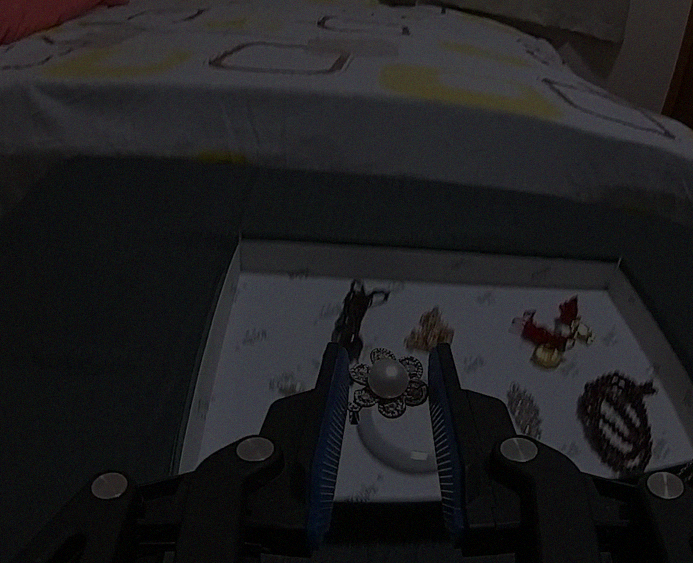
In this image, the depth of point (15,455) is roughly two hundred twenty-two millimetres.
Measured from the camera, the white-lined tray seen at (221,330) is three hundred thirteen millimetres away.
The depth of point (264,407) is two hundred seventy-seven millimetres.
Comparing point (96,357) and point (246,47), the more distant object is point (246,47).
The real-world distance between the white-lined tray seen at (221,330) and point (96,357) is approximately ninety-one millimetres.
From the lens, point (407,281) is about three hundred eighty-one millimetres away.
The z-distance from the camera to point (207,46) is seven hundred seventy millimetres.
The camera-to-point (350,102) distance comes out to five hundred sixty-three millimetres.
